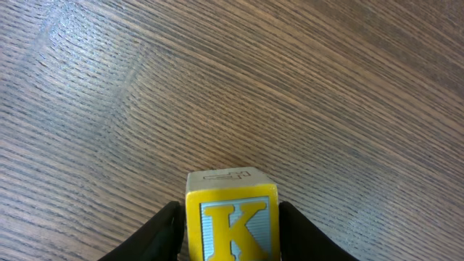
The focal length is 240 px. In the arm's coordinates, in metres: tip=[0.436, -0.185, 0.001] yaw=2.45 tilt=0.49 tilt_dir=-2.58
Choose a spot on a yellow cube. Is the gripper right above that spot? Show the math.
Yellow cube: at (230, 194)
Spot straight below the gripper: (229, 214)
Error right in the picture ≈ -0.004 m
Error up in the picture ≈ 0.015 m
Picture right, in the arm's axes = (cos(yaw), sin(yaw)) = (cos(2.45), sin(2.45)) = (-0.770, 0.638)
Picture up, in the arm's axes = (-sin(yaw), cos(yaw)) = (-0.638, -0.770)
Move = error right * picture right + error up * picture up = -0.004 * (-0.770, 0.638) + 0.015 * (-0.638, -0.770) = (-0.006, -0.014) m
Target = tip + move = (0.436, -0.185) + (-0.006, -0.014) = (0.430, -0.199) m
Length of the move = sqrt((-0.006)^2 + (-0.014)^2) = 0.015 m
Lined up (within 0.02 m)? 0.015 < 0.02, so yes
